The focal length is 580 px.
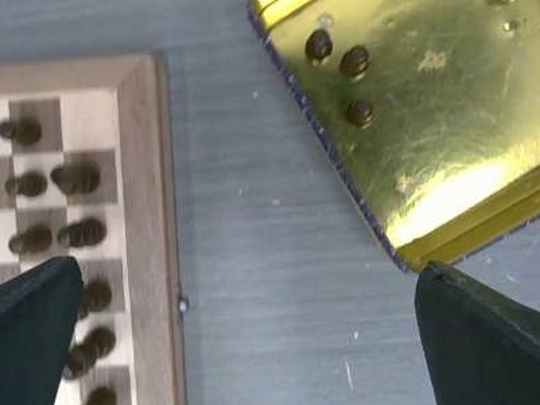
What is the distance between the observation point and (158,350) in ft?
1.070

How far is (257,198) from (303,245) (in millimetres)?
39

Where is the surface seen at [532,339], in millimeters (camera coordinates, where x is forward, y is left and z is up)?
(91, -41, -21)

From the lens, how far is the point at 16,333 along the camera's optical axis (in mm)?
110

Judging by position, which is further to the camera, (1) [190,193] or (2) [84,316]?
(1) [190,193]

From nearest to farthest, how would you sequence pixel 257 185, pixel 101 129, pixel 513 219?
pixel 513 219 → pixel 101 129 → pixel 257 185

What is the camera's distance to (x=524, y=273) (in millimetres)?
338

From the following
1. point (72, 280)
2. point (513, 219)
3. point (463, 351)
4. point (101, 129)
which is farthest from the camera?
point (101, 129)

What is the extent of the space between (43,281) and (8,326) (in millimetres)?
19

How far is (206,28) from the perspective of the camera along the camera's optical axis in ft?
1.118

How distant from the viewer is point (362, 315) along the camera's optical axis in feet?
1.130

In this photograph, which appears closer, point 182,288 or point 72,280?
point 72,280

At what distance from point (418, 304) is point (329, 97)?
8.02 inches

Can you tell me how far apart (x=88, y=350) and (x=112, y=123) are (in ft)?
0.412

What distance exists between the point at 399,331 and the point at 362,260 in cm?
4.7

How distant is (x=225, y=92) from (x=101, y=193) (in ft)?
0.303

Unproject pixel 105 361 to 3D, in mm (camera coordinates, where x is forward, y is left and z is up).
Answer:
(328, 93, -90)

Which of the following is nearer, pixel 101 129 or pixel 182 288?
pixel 101 129

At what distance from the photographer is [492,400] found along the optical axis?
104 mm

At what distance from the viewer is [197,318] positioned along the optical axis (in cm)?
34.9

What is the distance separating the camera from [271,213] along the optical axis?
1.129 ft

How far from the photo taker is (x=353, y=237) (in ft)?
1.124

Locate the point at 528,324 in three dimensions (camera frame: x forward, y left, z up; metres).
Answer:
(0.098, -0.043, -0.021)
